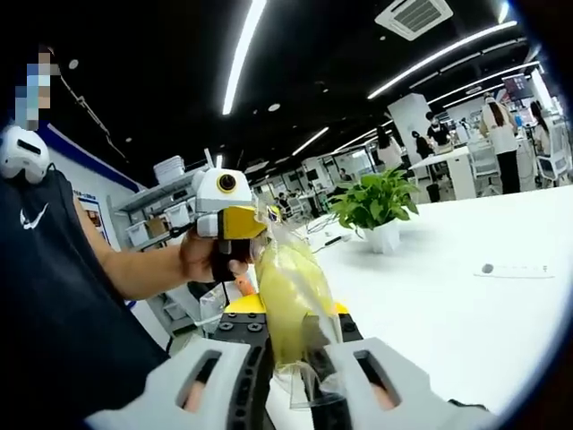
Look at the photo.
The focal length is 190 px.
Q: The surface at 319,179 farther than the surface at 407,258 by? I need it in m. Roughly is fine. Number only.
A: 5.1
Q: Checking: how far is the surface at 352,195 from my camera right now? I need it in m. Roughly is fine. Number only.
A: 0.7
Q: What's the range from the camera to the surface at 411,141? I need it in m. Roughly is fine. Number only.
A: 4.1
